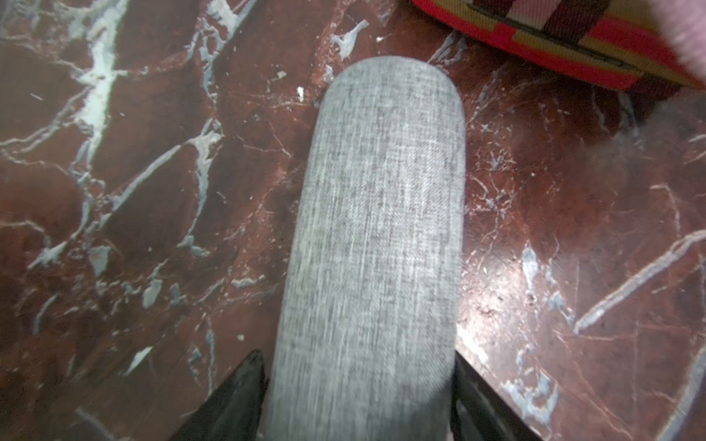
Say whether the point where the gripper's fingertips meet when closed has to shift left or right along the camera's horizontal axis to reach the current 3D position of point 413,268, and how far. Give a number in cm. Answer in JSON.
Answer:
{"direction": "right", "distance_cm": 2.0}

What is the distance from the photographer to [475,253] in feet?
0.386

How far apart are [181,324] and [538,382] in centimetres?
16.3

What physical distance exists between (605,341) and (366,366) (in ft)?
0.379

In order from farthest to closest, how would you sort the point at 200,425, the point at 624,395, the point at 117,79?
the point at 117,79
the point at 624,395
the point at 200,425

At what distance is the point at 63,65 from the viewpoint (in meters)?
0.138

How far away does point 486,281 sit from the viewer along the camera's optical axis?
11.6 centimetres

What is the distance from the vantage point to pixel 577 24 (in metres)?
0.102

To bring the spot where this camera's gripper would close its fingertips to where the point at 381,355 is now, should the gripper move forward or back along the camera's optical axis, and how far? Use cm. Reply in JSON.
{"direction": "back", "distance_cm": 2.0}

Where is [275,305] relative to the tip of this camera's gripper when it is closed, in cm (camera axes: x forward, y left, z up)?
(2.1, 3.6, 1.2)

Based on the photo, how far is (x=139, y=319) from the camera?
0.381 ft

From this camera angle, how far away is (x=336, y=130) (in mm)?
96

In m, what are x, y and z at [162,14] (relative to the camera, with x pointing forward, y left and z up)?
(0.142, 0.109, 0.110)

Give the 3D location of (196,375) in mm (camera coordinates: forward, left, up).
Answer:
(112, 71, -66)

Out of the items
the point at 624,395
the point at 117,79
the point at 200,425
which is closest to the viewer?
the point at 200,425

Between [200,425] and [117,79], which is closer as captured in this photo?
[200,425]

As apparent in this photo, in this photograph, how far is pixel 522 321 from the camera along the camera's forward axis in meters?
0.113

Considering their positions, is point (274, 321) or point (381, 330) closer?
point (381, 330)

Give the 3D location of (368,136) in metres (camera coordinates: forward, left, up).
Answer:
(0.091, -0.006, 0.028)

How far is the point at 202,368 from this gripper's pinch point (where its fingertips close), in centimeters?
7.1

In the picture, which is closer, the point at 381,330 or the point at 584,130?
the point at 381,330

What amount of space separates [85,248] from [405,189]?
156mm

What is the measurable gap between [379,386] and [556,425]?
0.094 m

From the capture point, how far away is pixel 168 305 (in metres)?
0.117

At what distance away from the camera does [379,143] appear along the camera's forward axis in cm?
9.0

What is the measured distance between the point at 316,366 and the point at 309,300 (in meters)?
0.018

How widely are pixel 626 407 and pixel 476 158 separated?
120mm
